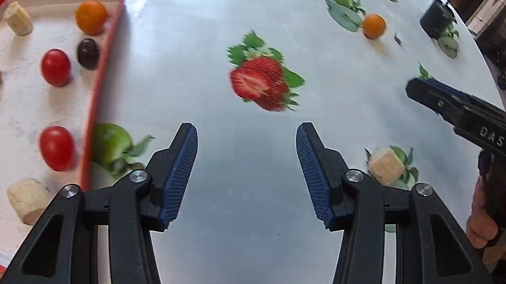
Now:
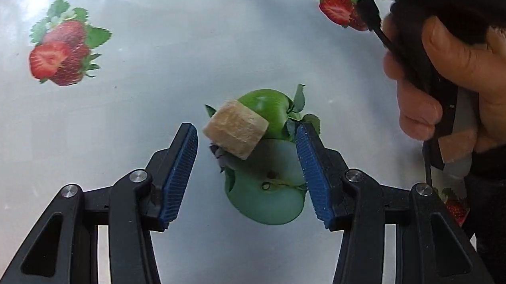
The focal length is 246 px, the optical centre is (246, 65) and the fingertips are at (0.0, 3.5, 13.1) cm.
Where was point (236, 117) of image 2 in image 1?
[393, 159]
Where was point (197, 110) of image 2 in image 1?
[361, 151]
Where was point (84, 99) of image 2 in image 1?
[287, 127]
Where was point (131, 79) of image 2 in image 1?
[322, 120]
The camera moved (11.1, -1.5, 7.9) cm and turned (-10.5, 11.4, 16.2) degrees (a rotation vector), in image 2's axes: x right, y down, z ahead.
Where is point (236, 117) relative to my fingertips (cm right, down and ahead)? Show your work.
In image 1: (393, 159)
Lens distortion: too large to triangulate
Depth ≈ 13.2 cm
Right of the camera = (x − centre x) × depth / focal length = (236 − 246) × 13.2 / 246 = -0.5 cm
Down from the camera = (y − centre y) × depth / focal length = (117 − 65) × 13.2 / 246 = 2.8 cm
Offset = (right, down, depth) − fingertips = (-0.5, 2.8, 13.2) − (0.0, 3.5, 13.1) = (-0.5, -0.7, 0.1) cm
Between the fingers? yes
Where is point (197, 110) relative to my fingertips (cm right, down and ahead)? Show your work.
In image 1: (361, 151)
Lens distortion: too large to triangulate
Depth ≈ 15.6 cm
Right of the camera = (x − centre x) × depth / focal length = (197 − 246) × 15.6 / 246 = -3.1 cm
Down from the camera = (y − centre y) × depth / focal length = (110 − 65) × 15.6 / 246 = 2.9 cm
Offset = (right, down, depth) − fingertips = (-3.1, 2.9, 15.6) − (0.0, 3.5, 13.1) = (-3.1, -0.6, 2.5) cm
Between the fingers? no
